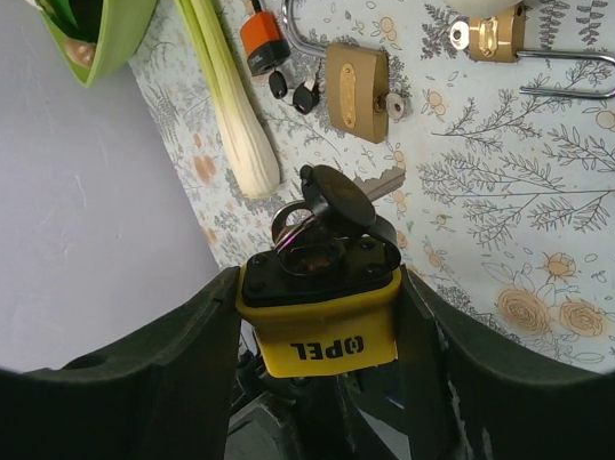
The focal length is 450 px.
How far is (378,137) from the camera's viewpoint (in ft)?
1.101

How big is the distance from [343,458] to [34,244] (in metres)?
0.674

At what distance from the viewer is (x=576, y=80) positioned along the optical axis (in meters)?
0.219

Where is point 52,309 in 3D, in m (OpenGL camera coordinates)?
(-0.414, -0.129, -0.742)

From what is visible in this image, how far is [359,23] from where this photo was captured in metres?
0.312

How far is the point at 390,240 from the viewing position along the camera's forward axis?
0.450 feet

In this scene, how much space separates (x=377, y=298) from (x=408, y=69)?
22.0 cm

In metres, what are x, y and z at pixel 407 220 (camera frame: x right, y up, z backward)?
(0.083, 0.008, -0.370)

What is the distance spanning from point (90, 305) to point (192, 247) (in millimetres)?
198

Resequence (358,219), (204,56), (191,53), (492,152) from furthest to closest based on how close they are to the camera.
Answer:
(191,53) → (204,56) → (492,152) → (358,219)

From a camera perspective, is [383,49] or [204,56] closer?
[383,49]

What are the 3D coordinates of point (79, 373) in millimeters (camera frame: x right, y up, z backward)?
(-32, -20, -64)

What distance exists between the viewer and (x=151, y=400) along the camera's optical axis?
2.76 inches

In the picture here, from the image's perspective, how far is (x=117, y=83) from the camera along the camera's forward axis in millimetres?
763

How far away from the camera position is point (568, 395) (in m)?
0.044

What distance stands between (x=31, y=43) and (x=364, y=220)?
769mm

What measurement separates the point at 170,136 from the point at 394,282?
2.167 ft

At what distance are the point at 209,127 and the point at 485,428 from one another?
0.573 meters

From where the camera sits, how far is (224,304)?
118mm

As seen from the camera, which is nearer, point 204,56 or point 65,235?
point 204,56

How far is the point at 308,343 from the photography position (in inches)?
5.21

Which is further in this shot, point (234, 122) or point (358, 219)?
point (234, 122)

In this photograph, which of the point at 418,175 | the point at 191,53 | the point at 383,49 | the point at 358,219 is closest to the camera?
the point at 358,219
